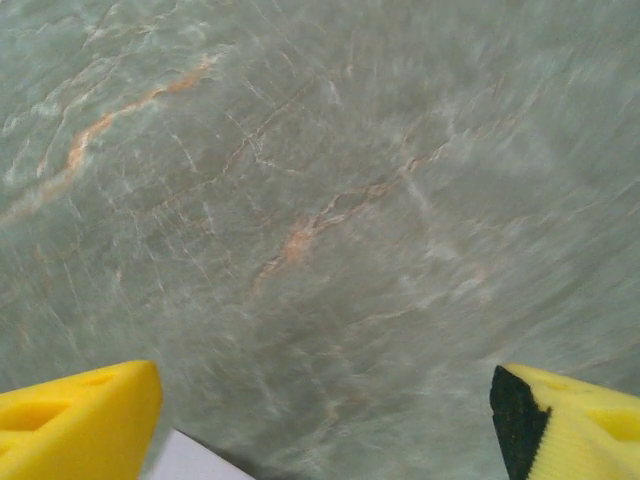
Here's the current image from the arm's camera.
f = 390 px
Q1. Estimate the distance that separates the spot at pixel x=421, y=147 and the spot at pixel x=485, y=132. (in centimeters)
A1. Around 3.4 cm, point to point.

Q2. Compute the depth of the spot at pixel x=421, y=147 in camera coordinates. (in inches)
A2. Roughly 7.6 in.

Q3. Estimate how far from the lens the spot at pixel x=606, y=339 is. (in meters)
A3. 0.177 m.

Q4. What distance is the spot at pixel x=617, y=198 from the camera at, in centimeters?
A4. Its depth is about 19.1 cm.

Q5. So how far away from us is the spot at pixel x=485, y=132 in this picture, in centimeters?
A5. The camera is 19.6 cm from the spot at pixel x=485, y=132.

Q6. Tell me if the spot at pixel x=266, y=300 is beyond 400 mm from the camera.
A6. Nope

